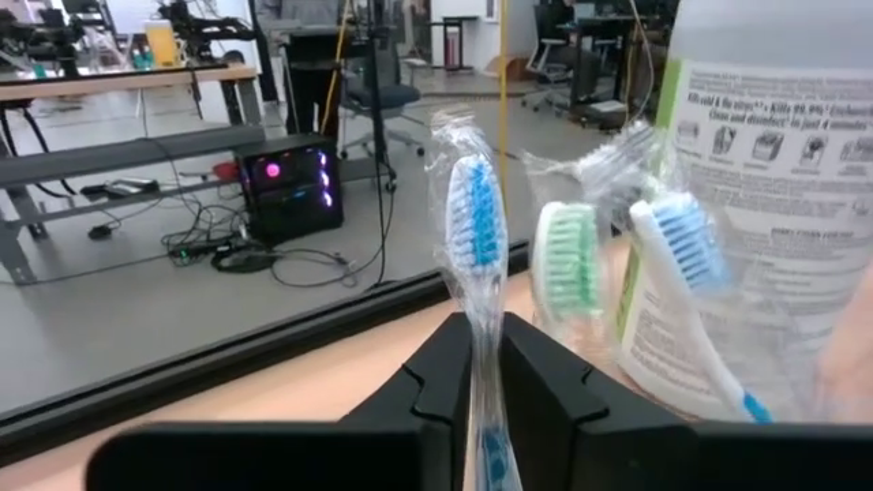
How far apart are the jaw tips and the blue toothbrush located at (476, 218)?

around 0.027 m

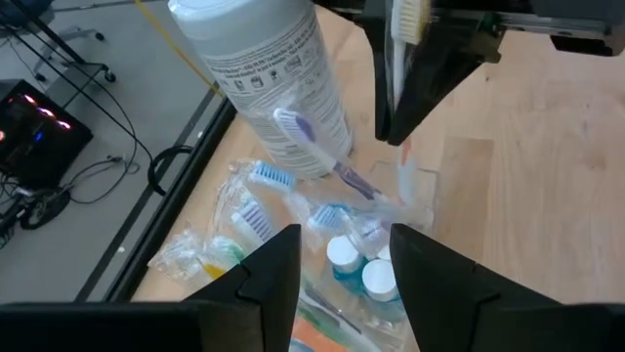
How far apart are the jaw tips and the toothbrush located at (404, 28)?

around 0.111 m

